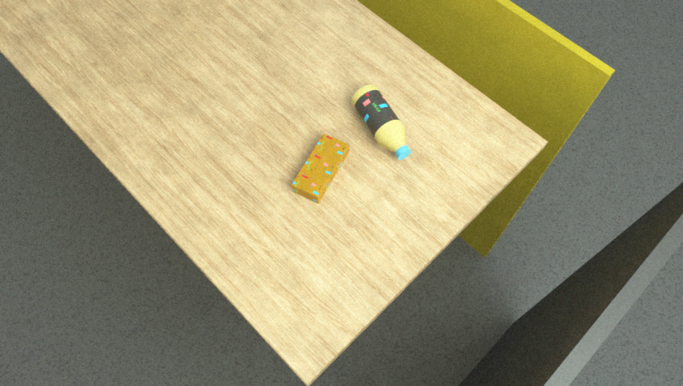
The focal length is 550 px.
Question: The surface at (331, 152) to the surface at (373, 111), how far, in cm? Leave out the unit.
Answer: 11.8

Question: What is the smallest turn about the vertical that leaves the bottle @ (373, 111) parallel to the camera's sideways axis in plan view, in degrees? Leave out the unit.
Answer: 62

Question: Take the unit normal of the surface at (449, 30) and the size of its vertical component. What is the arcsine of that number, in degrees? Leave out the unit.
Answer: 0

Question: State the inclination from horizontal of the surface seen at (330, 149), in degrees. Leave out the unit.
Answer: 0

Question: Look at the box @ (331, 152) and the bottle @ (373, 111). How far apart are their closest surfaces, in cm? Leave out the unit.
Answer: 5.3

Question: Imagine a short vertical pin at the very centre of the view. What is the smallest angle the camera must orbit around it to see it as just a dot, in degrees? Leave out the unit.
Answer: 26

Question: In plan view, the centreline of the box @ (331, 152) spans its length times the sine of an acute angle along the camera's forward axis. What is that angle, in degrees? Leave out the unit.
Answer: 63

